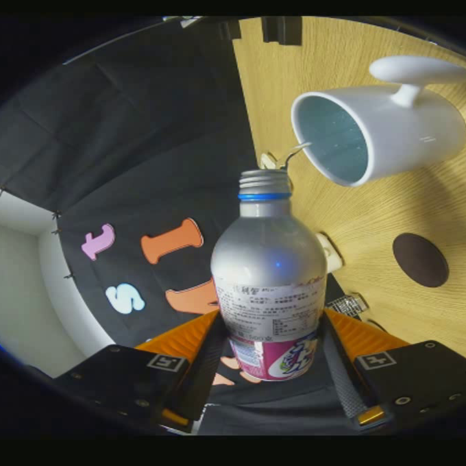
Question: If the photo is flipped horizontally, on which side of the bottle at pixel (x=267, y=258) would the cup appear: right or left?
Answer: left

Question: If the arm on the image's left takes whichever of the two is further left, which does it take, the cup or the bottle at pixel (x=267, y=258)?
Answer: the bottle

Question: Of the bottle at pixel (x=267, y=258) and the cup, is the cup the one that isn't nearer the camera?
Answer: no

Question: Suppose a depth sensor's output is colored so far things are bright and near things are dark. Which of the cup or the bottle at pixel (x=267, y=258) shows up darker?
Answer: the cup

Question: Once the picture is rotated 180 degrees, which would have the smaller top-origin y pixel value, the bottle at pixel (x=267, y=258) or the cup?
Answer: the bottle

